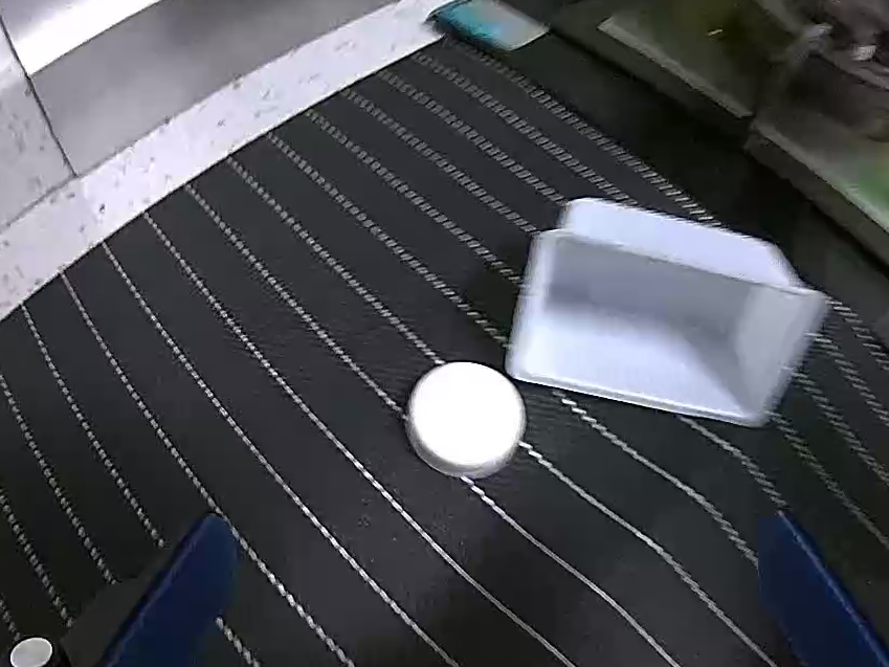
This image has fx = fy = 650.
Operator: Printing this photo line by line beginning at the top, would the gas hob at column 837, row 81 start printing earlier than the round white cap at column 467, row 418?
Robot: yes
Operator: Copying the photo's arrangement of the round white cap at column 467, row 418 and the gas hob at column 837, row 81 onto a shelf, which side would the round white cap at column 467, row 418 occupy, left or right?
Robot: left
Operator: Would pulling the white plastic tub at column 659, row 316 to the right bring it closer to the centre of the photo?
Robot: no
